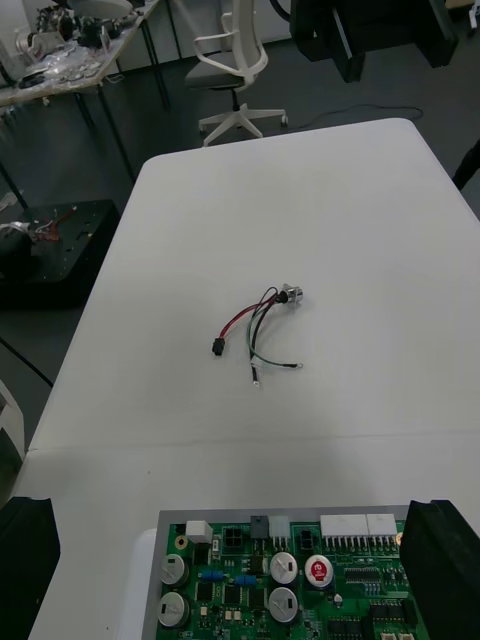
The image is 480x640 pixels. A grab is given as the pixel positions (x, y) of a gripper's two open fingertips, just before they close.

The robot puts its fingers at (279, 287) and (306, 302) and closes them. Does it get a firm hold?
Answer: Yes

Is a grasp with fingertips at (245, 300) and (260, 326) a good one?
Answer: No

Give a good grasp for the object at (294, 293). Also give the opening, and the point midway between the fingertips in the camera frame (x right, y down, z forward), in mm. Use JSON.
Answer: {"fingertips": [[266, 293], [288, 315]], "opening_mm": 63, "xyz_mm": [69, -28, 639]}

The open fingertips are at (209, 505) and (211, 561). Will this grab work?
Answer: Yes

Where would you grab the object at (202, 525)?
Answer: [[173, 526], [230, 542]]

